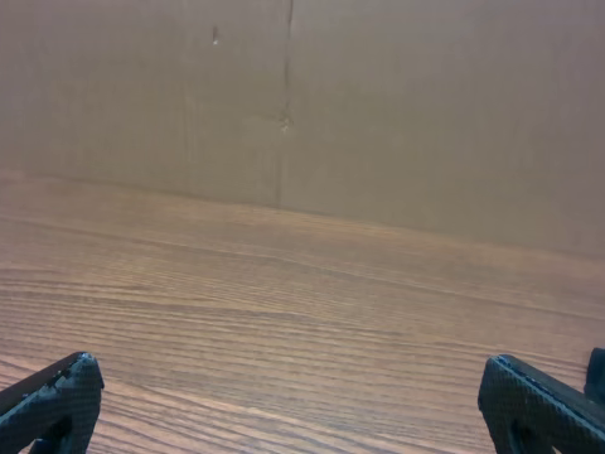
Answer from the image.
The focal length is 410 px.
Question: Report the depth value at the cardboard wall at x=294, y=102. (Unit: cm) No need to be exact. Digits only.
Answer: 57

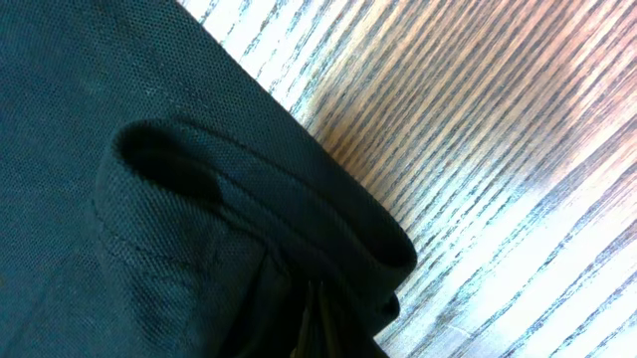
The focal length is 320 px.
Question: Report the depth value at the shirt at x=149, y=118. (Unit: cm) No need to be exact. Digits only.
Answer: 9

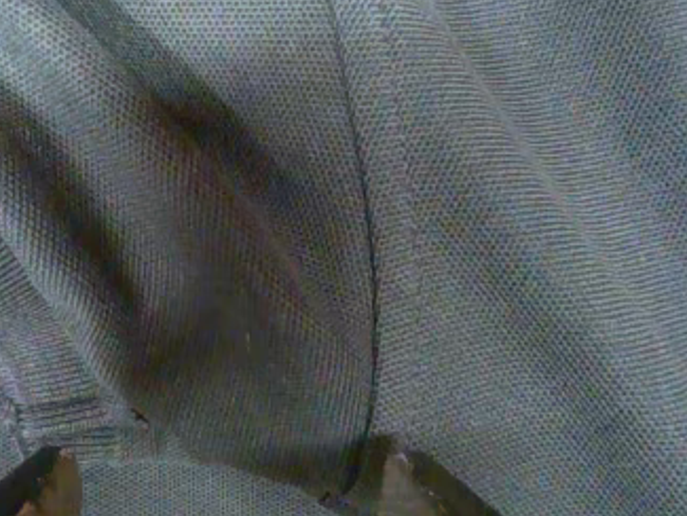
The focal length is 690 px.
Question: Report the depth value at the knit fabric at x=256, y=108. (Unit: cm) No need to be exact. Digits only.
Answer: 11

